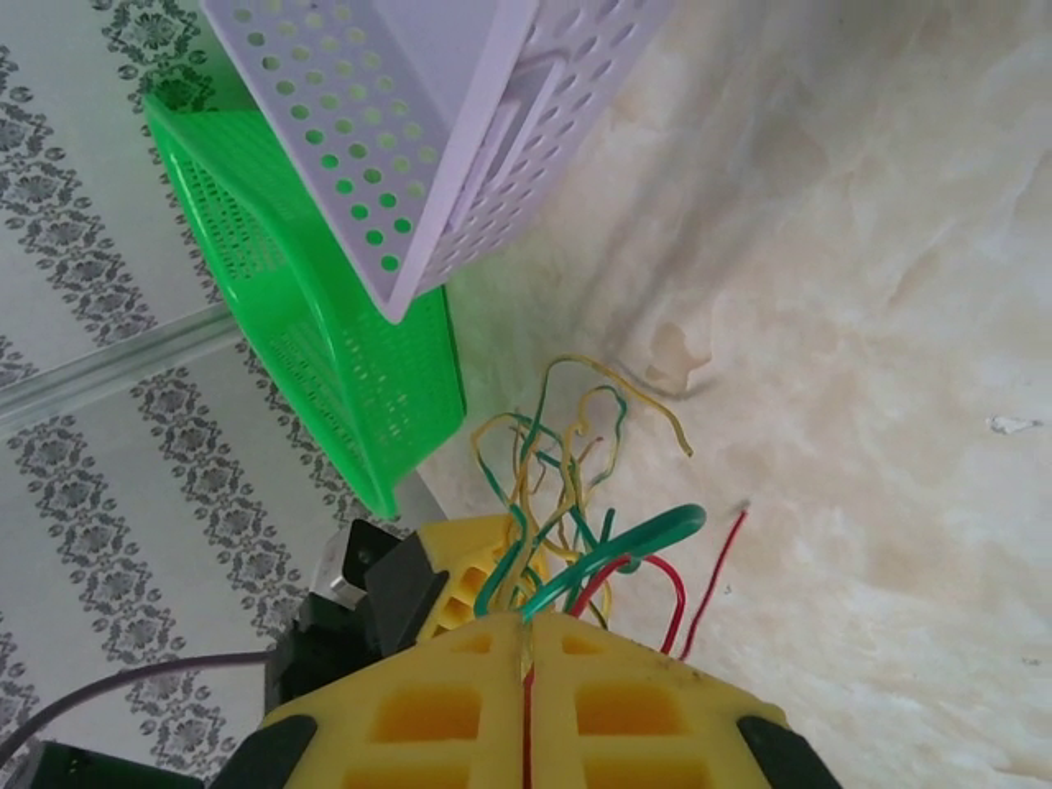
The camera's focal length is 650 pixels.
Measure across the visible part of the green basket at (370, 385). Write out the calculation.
Real size ≈ 30.7 cm
Opposite edges: (203, 113), (436, 447)
Apparent size = √((436 - 203)² + (447 - 113)²) = 407 px
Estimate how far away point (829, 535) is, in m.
0.248
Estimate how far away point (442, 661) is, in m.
0.076
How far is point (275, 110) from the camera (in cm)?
30.7
